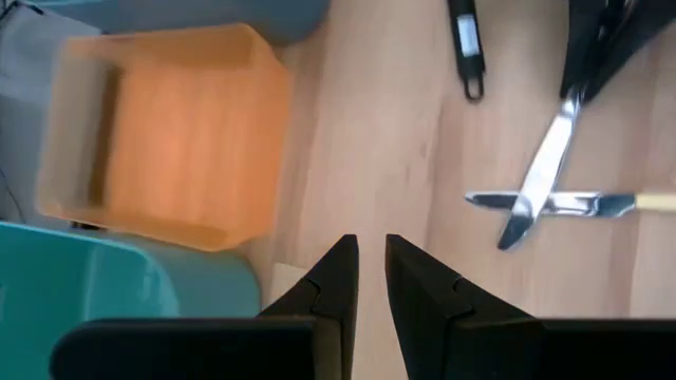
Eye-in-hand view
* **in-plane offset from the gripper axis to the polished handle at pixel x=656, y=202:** Right 20.0cm, then down 2.7cm.
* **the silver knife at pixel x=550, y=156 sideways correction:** Right 14.3cm.
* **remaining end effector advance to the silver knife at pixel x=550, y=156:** 14.7cm.
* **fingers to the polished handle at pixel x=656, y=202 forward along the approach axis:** 11.4cm.
